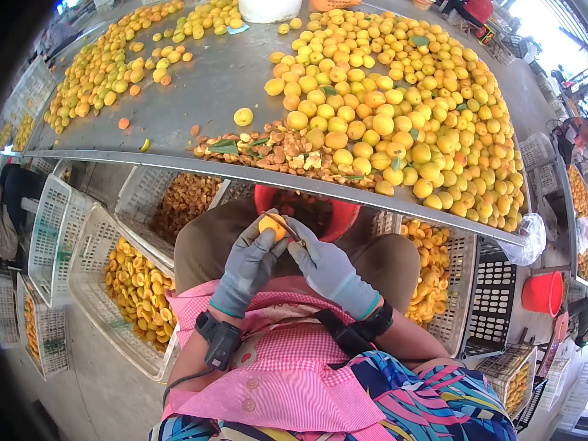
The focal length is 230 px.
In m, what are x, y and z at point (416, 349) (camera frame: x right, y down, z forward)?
(0.185, 0.202, 0.272)

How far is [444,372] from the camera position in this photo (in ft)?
0.69

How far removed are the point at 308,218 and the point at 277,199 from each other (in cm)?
12.8

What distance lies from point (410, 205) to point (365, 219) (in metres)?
0.45

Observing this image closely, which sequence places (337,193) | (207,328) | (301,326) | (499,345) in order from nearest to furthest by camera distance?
(207,328)
(301,326)
(337,193)
(499,345)

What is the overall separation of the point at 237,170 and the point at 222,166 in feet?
0.11

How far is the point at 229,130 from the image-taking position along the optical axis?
0.49 meters

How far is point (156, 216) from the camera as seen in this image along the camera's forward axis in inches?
30.30

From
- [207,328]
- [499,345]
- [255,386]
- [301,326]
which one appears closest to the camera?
[255,386]

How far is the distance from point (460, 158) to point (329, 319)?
0.55 m

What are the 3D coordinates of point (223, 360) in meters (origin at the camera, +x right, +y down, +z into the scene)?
(-0.101, 0.185, 0.253)

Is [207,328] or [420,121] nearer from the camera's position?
[207,328]

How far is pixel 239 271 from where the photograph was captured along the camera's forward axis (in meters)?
0.33

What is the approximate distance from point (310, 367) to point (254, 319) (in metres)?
0.18

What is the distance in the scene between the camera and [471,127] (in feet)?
1.62

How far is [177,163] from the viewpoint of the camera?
41.4 centimetres

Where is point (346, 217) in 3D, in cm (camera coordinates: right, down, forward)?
(15.2, -0.9, 65.0)

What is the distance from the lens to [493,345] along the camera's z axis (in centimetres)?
56.2

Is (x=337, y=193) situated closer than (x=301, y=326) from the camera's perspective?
No

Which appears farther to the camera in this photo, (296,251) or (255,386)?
(296,251)

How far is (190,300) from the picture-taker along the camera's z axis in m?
0.37

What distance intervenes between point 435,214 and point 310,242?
1.005 ft

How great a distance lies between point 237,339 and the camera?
267mm
